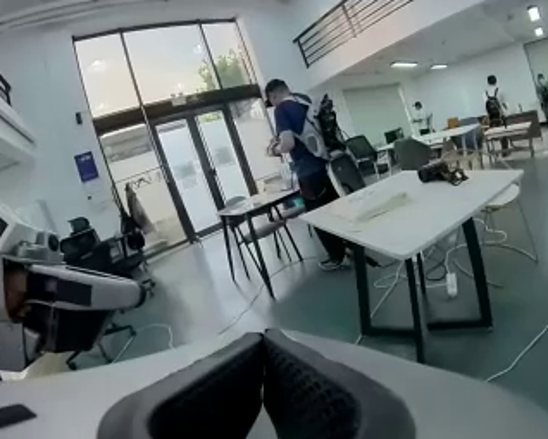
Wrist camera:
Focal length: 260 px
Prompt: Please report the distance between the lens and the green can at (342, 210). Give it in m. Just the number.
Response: no green can in this image

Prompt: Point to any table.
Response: (409, 216)

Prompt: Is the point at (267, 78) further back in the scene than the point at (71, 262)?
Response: yes

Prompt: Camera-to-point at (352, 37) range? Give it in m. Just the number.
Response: 4.43

